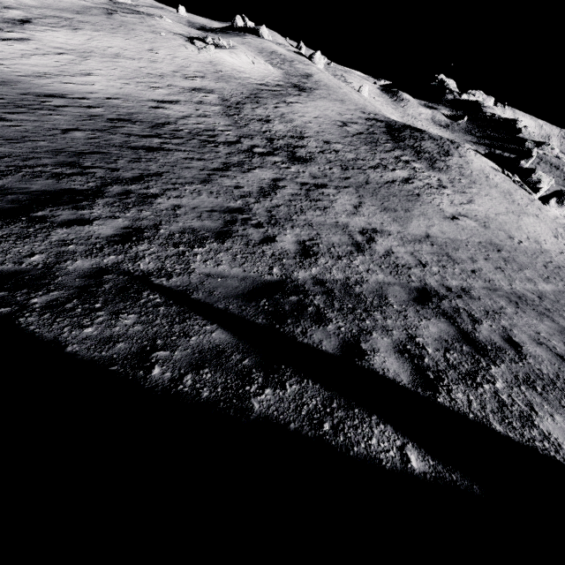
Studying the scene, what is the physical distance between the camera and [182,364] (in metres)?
3.14

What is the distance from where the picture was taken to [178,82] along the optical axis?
2425 cm

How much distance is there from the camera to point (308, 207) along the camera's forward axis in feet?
34.9

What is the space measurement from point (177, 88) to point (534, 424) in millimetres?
28689

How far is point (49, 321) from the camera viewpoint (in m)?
3.30

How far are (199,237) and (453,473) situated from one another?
235 inches

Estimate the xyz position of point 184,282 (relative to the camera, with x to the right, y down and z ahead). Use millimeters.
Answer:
(-1687, -8, 4887)

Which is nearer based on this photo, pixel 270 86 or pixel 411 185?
pixel 411 185

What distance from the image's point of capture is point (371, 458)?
258 centimetres

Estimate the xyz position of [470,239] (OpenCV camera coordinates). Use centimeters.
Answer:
(863, -196, 1294)

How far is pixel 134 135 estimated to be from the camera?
13.1 metres

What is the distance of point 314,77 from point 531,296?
53.8m

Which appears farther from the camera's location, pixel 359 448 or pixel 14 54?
pixel 14 54

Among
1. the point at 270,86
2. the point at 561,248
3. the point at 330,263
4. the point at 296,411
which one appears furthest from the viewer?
the point at 270,86

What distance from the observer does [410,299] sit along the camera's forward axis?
6.49m

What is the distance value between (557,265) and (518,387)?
13062 millimetres

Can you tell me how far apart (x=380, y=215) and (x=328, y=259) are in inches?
244

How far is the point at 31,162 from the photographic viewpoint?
8102mm

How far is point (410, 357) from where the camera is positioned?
431cm

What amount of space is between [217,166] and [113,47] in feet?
79.6

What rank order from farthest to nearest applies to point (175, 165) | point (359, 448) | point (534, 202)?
1. point (534, 202)
2. point (175, 165)
3. point (359, 448)

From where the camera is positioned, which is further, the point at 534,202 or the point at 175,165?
the point at 534,202

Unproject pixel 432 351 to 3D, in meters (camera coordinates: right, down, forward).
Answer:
(2.46, 1.14, 4.65)
